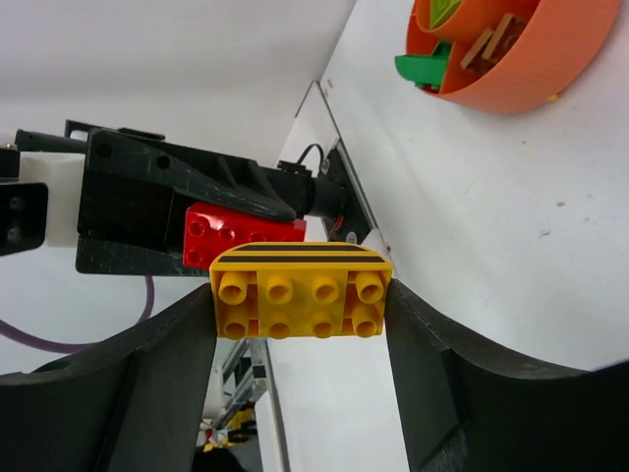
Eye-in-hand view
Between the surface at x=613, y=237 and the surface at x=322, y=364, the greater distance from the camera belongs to the surface at x=322, y=364.
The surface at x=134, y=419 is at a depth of 0.077 meters.
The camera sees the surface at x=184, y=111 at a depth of 0.774 meters.
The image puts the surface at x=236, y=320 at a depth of 0.132 meters.
